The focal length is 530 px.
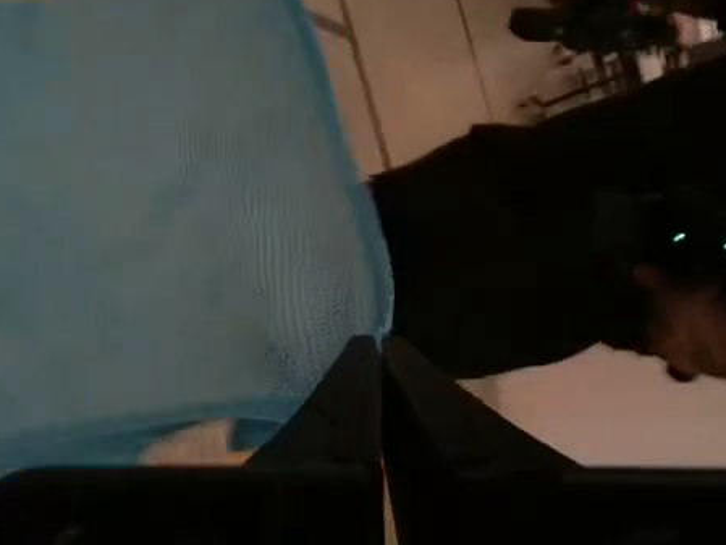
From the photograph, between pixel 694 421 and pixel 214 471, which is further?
pixel 694 421

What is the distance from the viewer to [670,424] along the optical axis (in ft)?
5.911

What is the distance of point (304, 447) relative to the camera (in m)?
0.061

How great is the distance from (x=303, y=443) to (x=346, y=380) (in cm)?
2.1

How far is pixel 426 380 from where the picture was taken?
0.083 meters

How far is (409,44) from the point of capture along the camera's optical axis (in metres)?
2.452

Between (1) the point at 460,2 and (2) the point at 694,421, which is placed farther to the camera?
(1) the point at 460,2

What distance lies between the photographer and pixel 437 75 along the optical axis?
256.9 centimetres

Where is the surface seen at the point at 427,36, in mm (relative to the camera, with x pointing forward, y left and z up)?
(2572, -311, 1152)

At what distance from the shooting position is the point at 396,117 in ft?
7.415

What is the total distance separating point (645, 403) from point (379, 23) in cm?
186.2

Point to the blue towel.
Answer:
[359, 327]

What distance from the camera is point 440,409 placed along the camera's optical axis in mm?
72

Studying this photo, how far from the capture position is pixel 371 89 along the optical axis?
217.3cm

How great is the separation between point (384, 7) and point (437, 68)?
396 mm

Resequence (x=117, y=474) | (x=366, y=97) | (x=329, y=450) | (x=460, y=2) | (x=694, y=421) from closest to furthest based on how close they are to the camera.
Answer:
(x=117, y=474), (x=329, y=450), (x=694, y=421), (x=366, y=97), (x=460, y=2)

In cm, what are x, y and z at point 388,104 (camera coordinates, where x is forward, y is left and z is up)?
(224.2, -10.6, 71.6)
